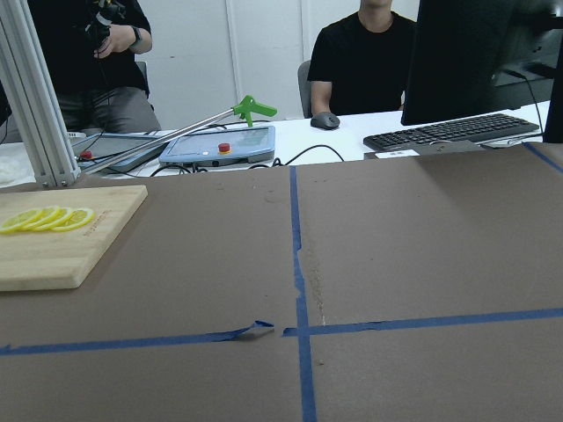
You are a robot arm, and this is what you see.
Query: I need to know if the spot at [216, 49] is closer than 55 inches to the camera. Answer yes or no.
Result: No
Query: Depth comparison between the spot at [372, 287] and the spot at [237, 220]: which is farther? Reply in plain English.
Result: Out of the spot at [372, 287] and the spot at [237, 220], the one further from the camera is the spot at [237, 220].
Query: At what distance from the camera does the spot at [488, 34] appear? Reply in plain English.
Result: The spot at [488, 34] has a depth from the camera of 27.6 inches.
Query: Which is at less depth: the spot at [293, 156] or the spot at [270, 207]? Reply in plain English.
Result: Of the spot at [293, 156] and the spot at [270, 207], the camera is closer to the spot at [270, 207].
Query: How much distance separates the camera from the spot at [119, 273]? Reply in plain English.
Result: The distance between the lens and the spot at [119, 273] is 18.0 inches.
